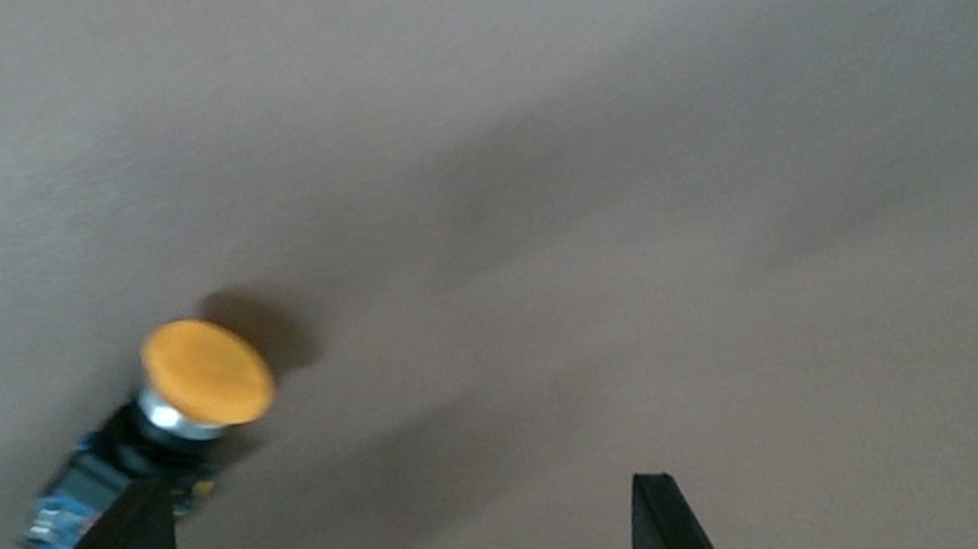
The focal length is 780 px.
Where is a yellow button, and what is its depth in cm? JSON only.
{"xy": [200, 366], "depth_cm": 22.2}
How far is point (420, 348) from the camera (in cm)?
24.9
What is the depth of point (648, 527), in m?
0.133
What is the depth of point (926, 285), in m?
0.249
